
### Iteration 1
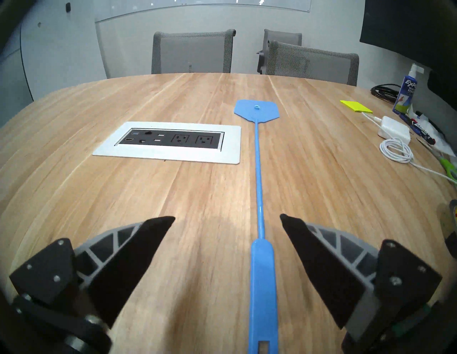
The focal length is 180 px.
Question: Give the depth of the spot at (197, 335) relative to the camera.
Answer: Approximately 10.8 cm.


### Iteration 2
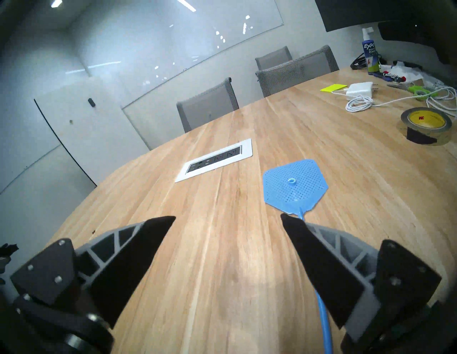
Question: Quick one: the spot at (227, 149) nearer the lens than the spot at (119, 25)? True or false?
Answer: True.

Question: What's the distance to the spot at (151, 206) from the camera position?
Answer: Approximately 46.1 cm.


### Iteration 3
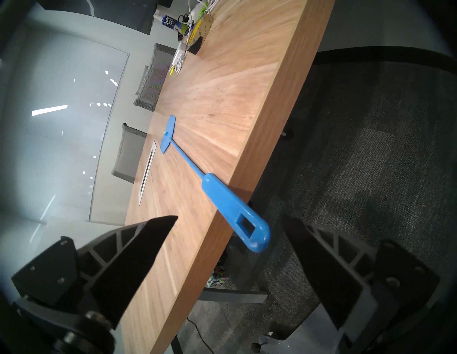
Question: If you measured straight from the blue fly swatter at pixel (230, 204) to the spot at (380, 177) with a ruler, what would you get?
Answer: Approximately 78.1 cm.

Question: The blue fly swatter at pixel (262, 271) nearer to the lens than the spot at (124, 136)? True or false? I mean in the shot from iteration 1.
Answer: True.

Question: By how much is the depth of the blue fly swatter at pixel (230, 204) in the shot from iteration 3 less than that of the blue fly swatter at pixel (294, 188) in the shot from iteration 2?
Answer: 15.0 cm.


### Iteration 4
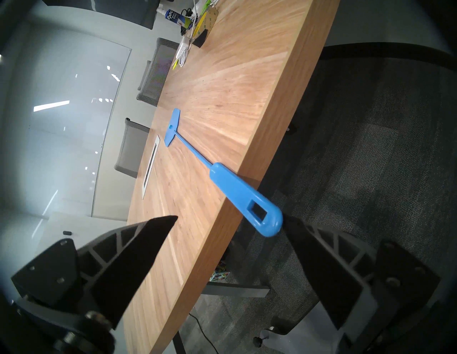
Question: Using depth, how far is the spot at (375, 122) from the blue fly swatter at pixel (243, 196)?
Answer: Approximately 86.7 cm.

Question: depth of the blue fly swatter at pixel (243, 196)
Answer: Approximately 13.5 cm.


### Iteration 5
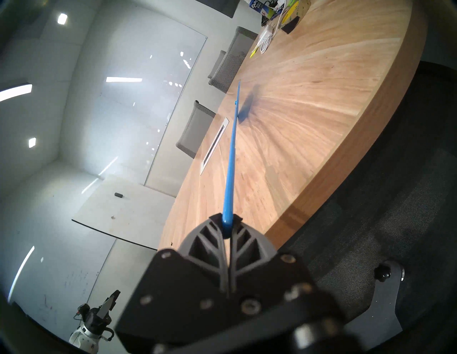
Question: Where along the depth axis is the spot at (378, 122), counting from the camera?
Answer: Approximately 13.3 cm.

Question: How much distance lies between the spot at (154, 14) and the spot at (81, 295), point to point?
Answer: Approximately 379.4 cm.


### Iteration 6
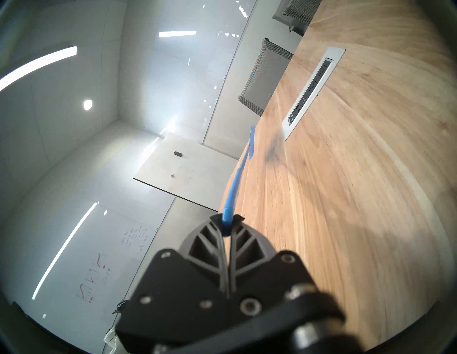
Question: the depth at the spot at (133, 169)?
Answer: Approximately 262.3 cm.

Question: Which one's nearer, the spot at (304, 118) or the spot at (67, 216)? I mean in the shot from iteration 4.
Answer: The spot at (304, 118).

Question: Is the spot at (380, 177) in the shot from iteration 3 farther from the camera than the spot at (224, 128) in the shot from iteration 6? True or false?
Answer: False.

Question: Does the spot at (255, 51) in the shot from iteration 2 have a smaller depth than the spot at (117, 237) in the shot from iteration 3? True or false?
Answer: False.

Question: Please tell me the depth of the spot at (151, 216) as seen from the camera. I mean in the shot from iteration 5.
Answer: Approximately 263.3 cm.

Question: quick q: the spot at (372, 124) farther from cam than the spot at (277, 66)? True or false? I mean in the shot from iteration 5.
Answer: False.

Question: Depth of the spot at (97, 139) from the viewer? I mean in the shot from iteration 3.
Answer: Approximately 241.0 cm.

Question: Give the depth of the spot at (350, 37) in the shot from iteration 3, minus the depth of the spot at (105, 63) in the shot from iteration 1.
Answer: -146.8 cm.

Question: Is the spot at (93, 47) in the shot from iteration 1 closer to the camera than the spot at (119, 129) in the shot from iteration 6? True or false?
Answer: True.

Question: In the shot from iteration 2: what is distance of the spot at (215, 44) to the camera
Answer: Approximately 220.5 cm.

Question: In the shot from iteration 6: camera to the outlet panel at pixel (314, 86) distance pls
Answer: Approximately 40.1 cm.

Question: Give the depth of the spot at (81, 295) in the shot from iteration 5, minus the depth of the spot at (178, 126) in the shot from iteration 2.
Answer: -141.4 cm.

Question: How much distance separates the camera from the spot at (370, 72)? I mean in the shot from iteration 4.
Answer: Approximately 70.0 cm.

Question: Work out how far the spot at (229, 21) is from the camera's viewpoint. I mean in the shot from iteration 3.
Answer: Approximately 27.6 cm.

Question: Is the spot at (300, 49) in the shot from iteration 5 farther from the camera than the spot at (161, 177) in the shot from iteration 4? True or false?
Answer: False.

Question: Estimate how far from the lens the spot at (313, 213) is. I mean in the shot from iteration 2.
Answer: Approximately 23.7 cm.

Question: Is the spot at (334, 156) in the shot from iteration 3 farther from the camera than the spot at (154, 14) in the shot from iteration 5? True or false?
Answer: False.

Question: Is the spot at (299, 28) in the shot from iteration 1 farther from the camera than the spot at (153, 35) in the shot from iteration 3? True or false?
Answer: False.

